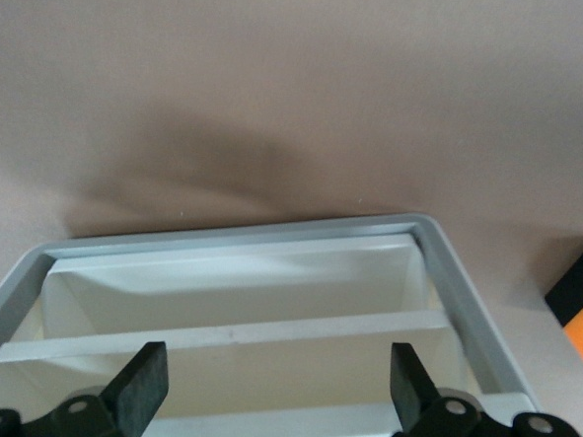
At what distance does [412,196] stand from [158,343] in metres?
0.19

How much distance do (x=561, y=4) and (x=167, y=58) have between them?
205 mm

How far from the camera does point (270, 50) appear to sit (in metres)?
0.20

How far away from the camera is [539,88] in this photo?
21.3 centimetres

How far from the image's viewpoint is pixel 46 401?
22.7cm

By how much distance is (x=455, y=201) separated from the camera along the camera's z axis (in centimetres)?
26.3

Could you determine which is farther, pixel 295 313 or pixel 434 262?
pixel 295 313

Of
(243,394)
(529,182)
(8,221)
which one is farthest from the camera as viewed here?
(8,221)

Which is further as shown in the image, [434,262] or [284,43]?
[434,262]

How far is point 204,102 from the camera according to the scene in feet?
0.72

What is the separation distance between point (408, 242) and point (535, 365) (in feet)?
0.83

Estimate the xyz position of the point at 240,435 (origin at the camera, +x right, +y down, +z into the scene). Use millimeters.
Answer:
(-21, 88, 154)

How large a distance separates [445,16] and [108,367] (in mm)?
260

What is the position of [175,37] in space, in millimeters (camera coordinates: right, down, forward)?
(-61, -94, 200)

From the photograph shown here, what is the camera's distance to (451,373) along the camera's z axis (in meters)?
0.20

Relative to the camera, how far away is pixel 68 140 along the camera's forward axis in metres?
0.24

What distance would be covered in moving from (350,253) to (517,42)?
0.507 ft

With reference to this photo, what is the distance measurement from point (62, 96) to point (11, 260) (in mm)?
154

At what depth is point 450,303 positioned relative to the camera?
21.3 cm

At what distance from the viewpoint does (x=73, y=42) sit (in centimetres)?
20.2

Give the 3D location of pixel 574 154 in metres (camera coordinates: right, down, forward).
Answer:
(0.182, -0.041, 0.239)

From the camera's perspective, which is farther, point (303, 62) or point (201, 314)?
point (201, 314)

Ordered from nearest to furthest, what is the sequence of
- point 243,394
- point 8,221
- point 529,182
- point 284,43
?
point 284,43, point 243,394, point 529,182, point 8,221
